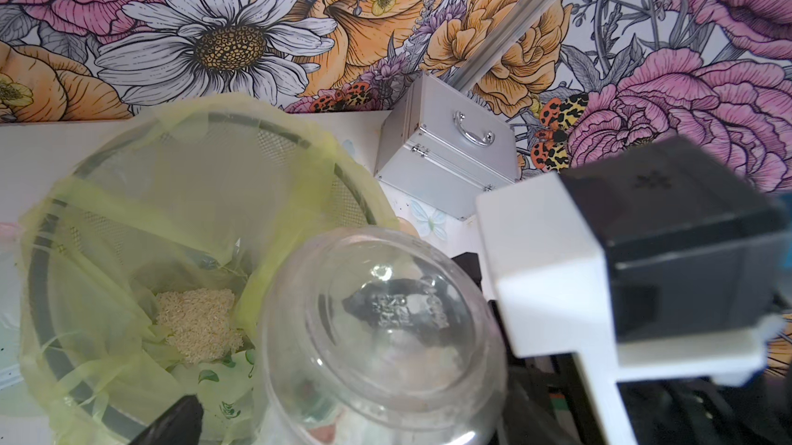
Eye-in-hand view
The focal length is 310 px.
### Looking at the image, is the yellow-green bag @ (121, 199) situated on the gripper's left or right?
Left.

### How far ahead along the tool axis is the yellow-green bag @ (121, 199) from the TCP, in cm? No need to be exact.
About 14 cm.

